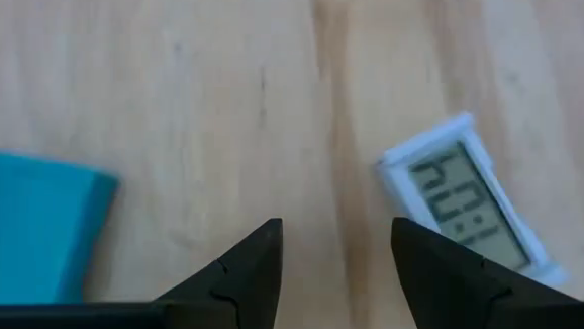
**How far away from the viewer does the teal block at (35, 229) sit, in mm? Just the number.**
102

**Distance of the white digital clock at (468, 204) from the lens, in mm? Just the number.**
109

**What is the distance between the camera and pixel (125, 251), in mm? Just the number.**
117

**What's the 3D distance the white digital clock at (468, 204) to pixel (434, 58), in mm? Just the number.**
59

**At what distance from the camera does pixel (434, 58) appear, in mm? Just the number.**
128

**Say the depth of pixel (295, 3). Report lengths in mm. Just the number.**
133

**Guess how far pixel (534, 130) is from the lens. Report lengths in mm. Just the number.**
123

